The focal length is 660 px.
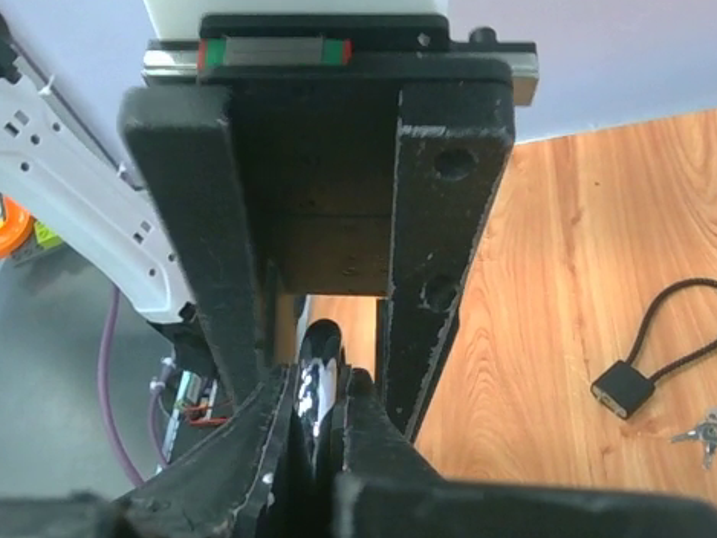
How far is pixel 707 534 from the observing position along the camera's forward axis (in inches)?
1.33

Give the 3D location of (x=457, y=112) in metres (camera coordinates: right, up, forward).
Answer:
(0.018, 0.028, 0.120)

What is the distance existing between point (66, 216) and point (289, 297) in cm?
31.7

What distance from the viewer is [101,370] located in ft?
2.124

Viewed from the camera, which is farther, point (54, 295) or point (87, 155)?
point (54, 295)

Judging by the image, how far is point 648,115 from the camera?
0.710 meters

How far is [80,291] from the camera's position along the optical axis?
78.2cm

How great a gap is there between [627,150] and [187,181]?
604mm

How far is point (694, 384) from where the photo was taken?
49.1 cm

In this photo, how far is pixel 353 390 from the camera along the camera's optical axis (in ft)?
0.418

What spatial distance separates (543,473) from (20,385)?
0.567 meters

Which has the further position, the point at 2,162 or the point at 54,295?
the point at 54,295

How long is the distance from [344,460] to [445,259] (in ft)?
0.207

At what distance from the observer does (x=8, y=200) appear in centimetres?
83.9

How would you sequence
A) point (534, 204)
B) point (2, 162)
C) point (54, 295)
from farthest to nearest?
point (54, 295), point (534, 204), point (2, 162)

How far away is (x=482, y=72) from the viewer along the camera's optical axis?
12.4 centimetres

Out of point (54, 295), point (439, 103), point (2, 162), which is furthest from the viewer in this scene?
point (54, 295)

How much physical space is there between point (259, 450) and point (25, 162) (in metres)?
0.382

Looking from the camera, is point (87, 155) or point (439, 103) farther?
point (87, 155)

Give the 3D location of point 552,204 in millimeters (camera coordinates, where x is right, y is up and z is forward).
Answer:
(185, 61, 637)

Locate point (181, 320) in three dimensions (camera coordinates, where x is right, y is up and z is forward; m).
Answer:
(-0.133, -0.038, 0.485)

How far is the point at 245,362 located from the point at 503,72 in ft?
0.280

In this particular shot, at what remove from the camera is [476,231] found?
0.136 m
